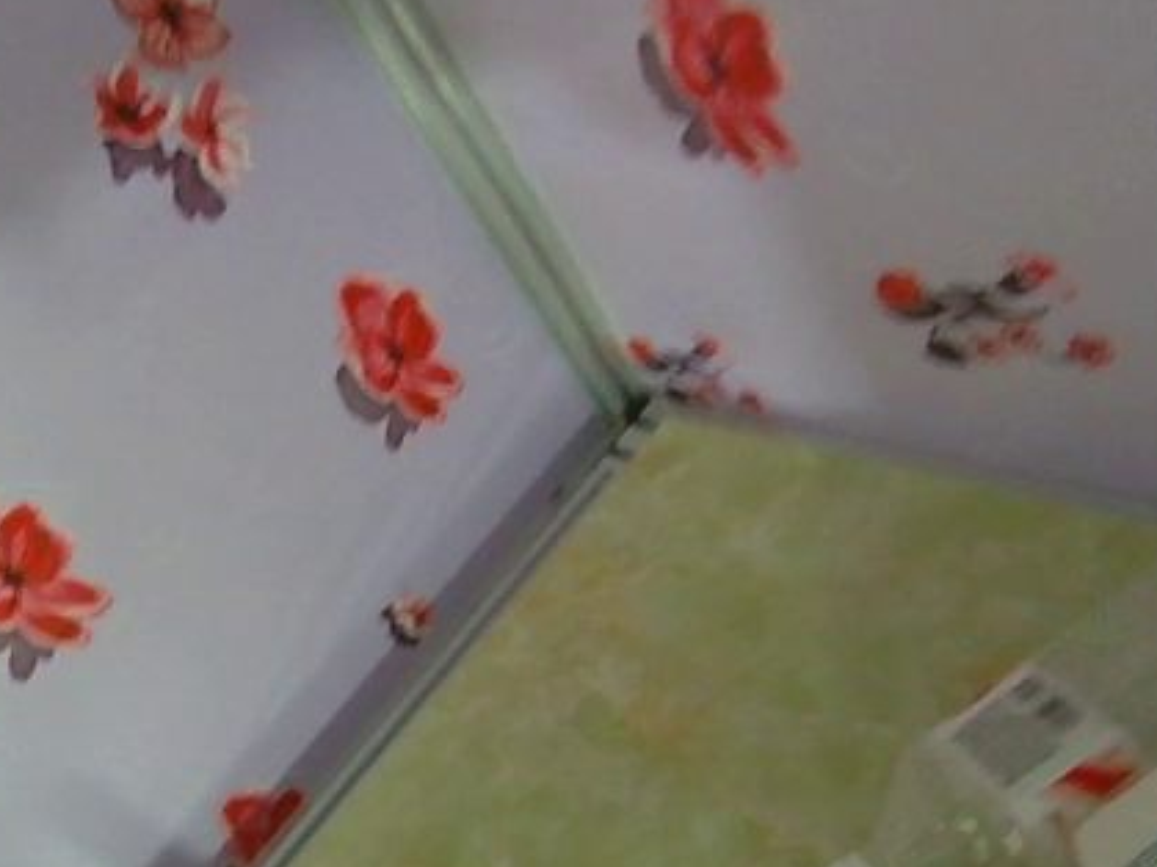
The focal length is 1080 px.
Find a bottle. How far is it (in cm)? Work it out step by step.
Position in the image: (989, 793)
Endpoints: (1023, 667), (1131, 785)
Size in pixels = √((1131 − 1023)² + (785 − 667)²) = 160 px
Physical size ≈ 5.9 cm
Distance from the camera = focal length × physical size / size in pixels = 1080 × 5.9 / 160 = 39.8 cm
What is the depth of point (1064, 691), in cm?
41.1
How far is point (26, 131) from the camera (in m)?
0.55
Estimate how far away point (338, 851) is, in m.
0.65
